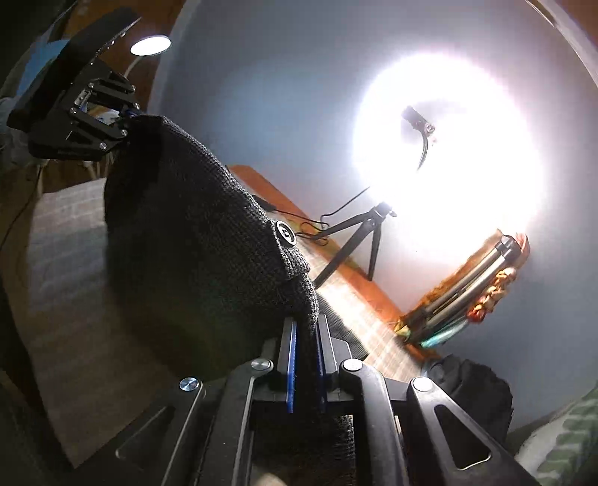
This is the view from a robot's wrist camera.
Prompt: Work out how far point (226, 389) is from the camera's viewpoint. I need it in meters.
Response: Close to 0.063 meters.

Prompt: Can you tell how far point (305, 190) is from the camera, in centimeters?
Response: Somewhere near 58.7 centimeters.

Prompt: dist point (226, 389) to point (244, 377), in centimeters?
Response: The distance is about 0.8 centimeters.

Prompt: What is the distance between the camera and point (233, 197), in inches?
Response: It's about 4.7 inches away.

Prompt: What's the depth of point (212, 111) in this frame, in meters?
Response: 0.775 meters, roughly.

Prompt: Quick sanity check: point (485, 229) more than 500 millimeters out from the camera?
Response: no

